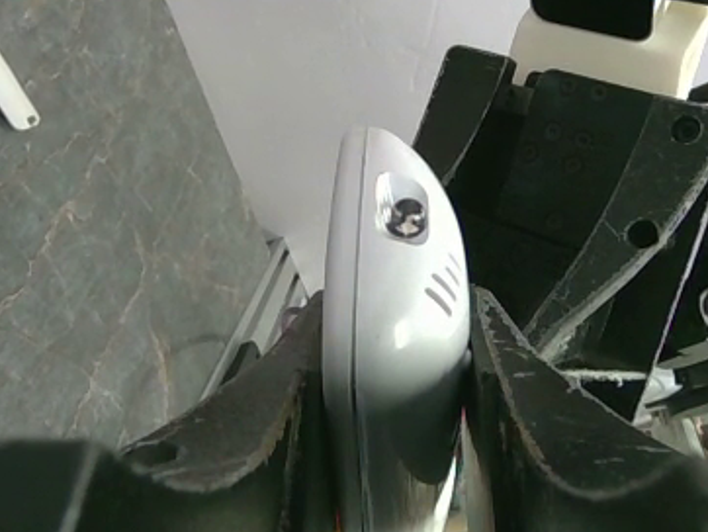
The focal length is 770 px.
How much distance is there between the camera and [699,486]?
0.108ft

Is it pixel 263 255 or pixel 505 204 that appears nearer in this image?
pixel 505 204

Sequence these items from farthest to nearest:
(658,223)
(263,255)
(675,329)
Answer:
(263,255) → (675,329) → (658,223)

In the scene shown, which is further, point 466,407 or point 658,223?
point 658,223

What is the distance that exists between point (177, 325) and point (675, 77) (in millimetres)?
393

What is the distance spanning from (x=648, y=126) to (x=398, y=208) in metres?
0.129

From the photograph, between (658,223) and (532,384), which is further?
(658,223)

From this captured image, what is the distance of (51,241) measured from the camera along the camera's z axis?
0.420 meters

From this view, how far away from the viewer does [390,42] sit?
72.7 centimetres

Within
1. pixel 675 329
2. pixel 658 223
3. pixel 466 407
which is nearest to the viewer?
pixel 466 407

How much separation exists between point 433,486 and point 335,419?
1.15 inches

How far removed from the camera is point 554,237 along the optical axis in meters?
0.226

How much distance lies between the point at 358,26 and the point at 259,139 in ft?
0.495

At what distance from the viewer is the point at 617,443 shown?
3.12 inches

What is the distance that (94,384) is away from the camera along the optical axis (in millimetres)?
423

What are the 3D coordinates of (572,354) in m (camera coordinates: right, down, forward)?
(0.058, 0.024, 0.202)

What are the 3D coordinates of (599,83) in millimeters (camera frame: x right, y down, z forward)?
(73, -55, 221)

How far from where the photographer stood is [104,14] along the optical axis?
0.560 metres

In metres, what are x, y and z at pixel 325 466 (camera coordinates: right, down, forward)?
(-0.002, 0.018, 0.073)

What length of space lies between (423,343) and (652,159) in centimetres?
13.1

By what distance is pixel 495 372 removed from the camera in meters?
0.102

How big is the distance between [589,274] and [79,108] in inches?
15.37

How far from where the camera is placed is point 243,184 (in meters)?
0.793
